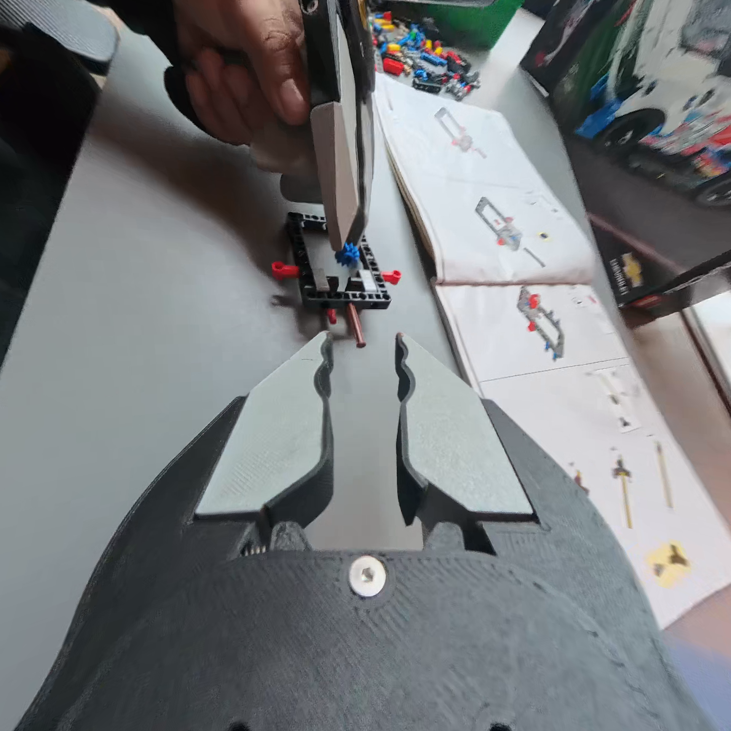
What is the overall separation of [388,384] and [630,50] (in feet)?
1.647

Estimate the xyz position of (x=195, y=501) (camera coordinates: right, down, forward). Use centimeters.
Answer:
(-3.6, 2.9, 6.5)

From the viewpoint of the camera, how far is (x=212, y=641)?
0.140 ft

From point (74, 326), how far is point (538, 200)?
414 mm

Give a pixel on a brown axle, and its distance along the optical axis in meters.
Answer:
(355, 324), 0.180 meters

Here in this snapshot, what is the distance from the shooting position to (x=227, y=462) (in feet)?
0.241

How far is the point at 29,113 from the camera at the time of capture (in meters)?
0.184

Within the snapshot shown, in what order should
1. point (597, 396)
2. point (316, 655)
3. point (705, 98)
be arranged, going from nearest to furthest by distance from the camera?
point (316, 655), point (597, 396), point (705, 98)

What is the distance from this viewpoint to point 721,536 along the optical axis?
0.244 m

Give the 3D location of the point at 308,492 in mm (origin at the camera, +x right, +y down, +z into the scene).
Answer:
(-13, 29, 69)

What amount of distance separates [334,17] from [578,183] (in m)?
0.392

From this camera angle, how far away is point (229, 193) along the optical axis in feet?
0.712

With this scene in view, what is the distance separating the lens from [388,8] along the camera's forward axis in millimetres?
387

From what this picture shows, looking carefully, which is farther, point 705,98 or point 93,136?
point 705,98

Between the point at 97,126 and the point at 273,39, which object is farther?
the point at 97,126

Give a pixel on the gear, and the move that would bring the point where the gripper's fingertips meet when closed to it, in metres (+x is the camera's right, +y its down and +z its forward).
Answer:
(347, 255), offset (-0.010, -0.047, 0.018)

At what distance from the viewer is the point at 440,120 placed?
1.122ft

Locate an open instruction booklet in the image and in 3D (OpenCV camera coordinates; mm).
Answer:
(494, 205), at (131, -162, 311)

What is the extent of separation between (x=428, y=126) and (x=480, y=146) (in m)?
0.066

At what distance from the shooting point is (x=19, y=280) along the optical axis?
6.41 inches
